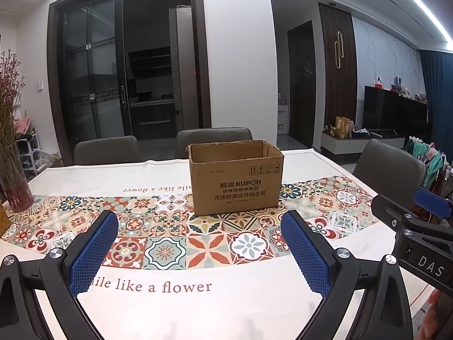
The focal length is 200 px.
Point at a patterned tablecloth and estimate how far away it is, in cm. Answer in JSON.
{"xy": [169, 239], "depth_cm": 42.6}
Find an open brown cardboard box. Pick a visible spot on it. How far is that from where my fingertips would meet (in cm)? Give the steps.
Where the fingertips would meet: pixel (199, 207), depth ≈ 13.1 cm
Open brown cardboard box: pixel (235, 178), depth ≈ 46.5 cm
Ahead = object depth - fingertip depth = 46.5 - 13.1 = 33.4 cm
Right of the fingertips ≈ 8.7 cm
Down from the fingertips ≈ 2.0 cm
Distance = √(ahead² + right² + down²) = √(33.4² + 8.7² + 2.0²) = 34.6 cm
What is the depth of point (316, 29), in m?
2.09
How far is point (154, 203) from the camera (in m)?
0.57
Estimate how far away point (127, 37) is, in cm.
312.5
